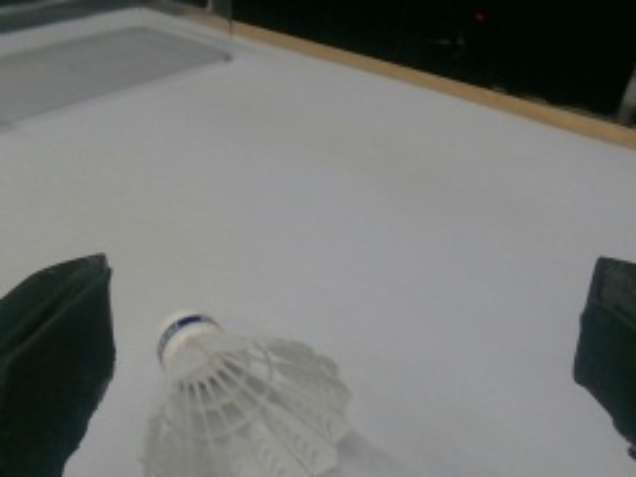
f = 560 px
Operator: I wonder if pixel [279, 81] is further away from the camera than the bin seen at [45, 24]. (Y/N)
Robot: Y
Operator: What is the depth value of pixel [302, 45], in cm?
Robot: approximately 56 cm
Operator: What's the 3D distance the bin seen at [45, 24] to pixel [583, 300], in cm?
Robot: approximately 37 cm
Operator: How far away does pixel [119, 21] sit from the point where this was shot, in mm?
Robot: approximately 418 mm
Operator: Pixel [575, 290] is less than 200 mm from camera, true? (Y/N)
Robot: N
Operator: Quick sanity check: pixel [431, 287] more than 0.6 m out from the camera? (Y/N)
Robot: N
